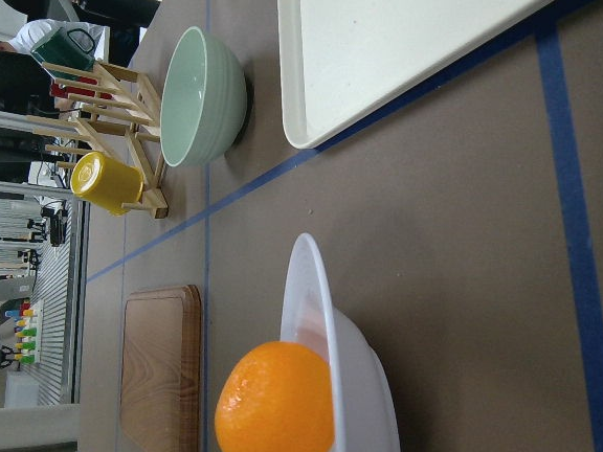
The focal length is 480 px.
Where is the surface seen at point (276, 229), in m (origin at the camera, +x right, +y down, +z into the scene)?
(-0.021, 0.003, 0.407)

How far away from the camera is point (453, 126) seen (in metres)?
0.25

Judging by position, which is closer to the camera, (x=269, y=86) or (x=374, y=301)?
(x=374, y=301)

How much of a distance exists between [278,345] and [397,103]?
0.16m

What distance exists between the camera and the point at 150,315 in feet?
2.13

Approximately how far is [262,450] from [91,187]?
514 mm

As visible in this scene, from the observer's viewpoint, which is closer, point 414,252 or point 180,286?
point 414,252

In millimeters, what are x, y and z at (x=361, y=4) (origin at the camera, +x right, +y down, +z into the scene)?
(40, -149, 324)

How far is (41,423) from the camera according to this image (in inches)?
60.43

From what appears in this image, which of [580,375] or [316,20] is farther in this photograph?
[316,20]

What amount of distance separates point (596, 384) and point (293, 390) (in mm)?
123

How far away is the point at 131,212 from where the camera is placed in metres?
0.86

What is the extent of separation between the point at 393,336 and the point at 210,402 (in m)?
0.29

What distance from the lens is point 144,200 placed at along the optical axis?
0.68m

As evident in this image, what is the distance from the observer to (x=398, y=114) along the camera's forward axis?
290mm

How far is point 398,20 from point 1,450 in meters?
1.75

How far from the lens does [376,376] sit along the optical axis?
0.19 metres

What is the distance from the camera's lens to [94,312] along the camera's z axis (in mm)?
1072

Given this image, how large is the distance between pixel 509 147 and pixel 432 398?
129mm

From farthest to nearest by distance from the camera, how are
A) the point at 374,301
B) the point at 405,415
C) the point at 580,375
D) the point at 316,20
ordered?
1. the point at 316,20
2. the point at 374,301
3. the point at 405,415
4. the point at 580,375

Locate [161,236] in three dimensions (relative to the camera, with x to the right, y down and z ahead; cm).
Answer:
(-20.0, 1.6, 68.9)

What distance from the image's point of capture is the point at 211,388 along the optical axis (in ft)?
1.63

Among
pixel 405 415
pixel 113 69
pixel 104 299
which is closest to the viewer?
pixel 405 415
